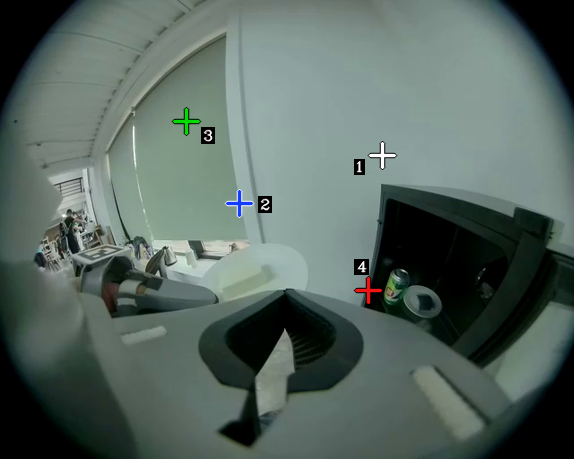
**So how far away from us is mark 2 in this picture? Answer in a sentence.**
The camera sees mark 2 at a depth of 92.8 cm.

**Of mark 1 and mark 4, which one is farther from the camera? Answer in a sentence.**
Of the two, mark 4 and mark 1, the farther is mark 1.

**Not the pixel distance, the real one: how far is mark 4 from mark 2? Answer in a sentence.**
Measured in 3D, the distance from mark 4 to mark 2 is 91.0 cm.

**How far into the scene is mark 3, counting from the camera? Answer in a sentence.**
From where the picture was taken, mark 3 is about 81.8 cm away.

